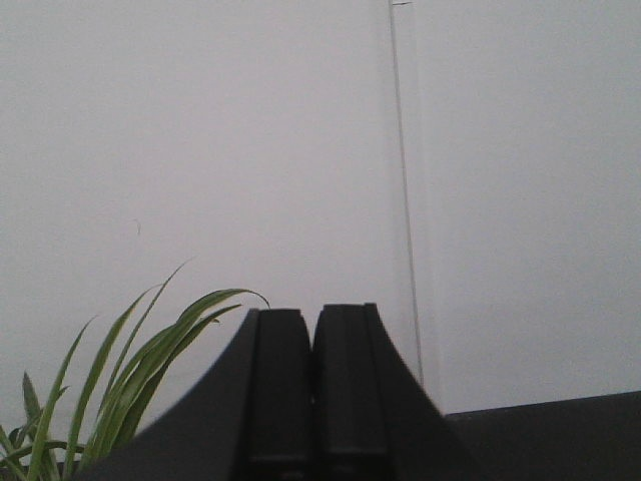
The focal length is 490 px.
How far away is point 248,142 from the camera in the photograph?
0.67 meters

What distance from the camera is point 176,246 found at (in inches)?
26.82

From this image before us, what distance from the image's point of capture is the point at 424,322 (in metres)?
0.71

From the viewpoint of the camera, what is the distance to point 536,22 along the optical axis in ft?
2.16

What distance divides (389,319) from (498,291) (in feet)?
0.53

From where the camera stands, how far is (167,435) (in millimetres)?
70

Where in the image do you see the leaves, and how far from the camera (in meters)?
(120, 391), 0.416 meters

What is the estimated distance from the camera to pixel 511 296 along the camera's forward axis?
712mm

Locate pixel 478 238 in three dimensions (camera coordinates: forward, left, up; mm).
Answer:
(696, -237, -30)

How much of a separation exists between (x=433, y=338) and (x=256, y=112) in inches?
16.00

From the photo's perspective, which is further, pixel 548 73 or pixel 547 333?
pixel 547 333

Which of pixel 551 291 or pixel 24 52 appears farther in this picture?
pixel 551 291

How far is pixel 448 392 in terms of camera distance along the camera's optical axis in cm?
73.5

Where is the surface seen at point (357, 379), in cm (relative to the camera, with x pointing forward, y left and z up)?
(8.7, -0.8, -2.8)

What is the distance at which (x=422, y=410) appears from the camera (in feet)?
0.26

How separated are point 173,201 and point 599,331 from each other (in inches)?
25.08

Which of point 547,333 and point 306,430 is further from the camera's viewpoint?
point 547,333

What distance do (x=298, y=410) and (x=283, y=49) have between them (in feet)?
2.05
